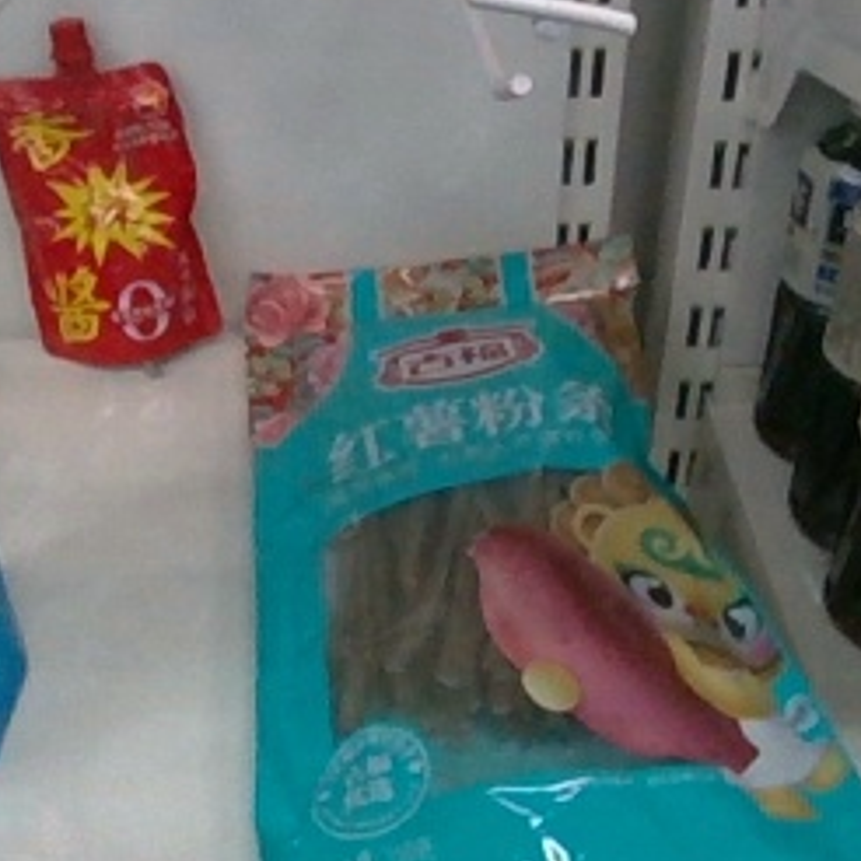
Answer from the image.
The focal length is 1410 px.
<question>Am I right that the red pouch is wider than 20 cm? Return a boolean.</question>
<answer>False</answer>
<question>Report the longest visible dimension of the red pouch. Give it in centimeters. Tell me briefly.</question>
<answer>Best guess, 17.7 cm.</answer>
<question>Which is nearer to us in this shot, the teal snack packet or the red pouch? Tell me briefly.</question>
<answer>That's the teal snack packet.</answer>
